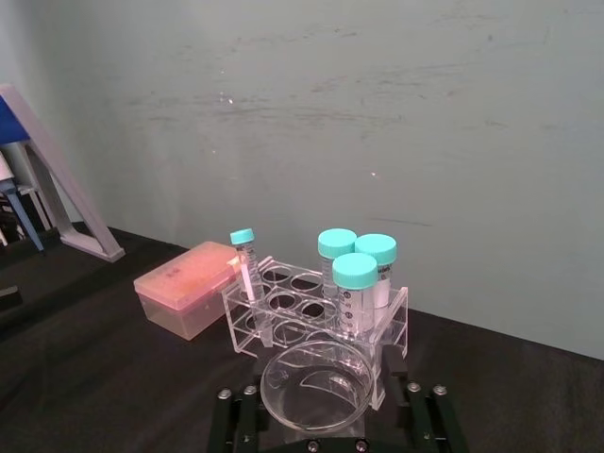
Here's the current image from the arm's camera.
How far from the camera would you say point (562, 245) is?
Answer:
Point (562, 245) sits about 55.6 cm away.
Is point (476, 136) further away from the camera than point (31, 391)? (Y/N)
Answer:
Y
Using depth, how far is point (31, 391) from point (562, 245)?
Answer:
My estimate is 69.9 cm.
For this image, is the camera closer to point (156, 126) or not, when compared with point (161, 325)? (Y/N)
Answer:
N
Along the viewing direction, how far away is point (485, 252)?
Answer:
Maybe 62.3 cm.
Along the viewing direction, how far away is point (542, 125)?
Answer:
About 50.7 cm.
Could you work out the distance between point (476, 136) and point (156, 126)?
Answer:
About 76.2 cm, straight-line.
